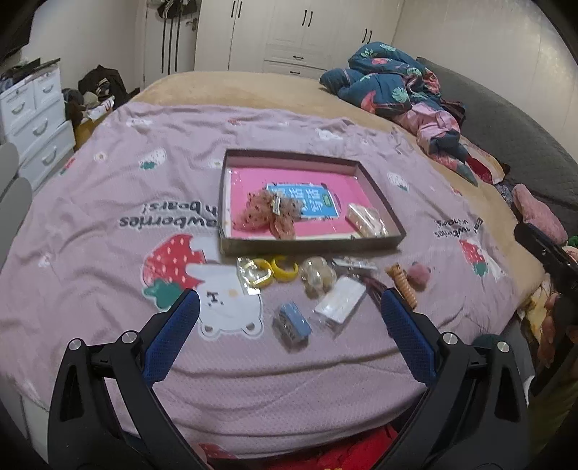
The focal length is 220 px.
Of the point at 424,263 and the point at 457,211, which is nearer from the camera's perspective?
the point at 424,263

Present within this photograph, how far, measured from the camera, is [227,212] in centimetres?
34.6

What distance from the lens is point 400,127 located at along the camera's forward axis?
1.027 m

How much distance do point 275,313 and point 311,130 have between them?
21.37 inches

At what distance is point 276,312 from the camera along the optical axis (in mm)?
250

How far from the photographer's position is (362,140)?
65.9 cm

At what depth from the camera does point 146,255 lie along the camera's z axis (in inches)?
10.09

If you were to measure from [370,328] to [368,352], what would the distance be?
0.115 ft

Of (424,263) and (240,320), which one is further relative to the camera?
(424,263)

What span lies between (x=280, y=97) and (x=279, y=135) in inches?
20.14

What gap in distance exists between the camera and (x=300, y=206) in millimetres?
361

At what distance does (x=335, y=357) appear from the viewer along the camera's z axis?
22.0 centimetres

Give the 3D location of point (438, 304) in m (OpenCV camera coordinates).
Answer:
(0.247, 0.121, 0.291)

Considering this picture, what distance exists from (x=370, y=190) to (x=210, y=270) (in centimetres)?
35.6

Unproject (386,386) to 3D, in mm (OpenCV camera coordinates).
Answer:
(121, 192, 205)

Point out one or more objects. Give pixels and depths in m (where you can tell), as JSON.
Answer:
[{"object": "shallow dark tray", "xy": [311, 244], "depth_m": 0.300}, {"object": "lilac blanket", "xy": [108, 203], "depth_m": 0.290}, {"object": "blue clip", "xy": [293, 324], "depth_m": 0.218}, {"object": "small clear packet", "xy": [341, 298]}]

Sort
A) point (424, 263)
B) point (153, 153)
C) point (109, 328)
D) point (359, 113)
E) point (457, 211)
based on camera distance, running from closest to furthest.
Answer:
point (109, 328) → point (424, 263) → point (153, 153) → point (457, 211) → point (359, 113)

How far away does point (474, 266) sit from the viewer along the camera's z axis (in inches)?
14.41
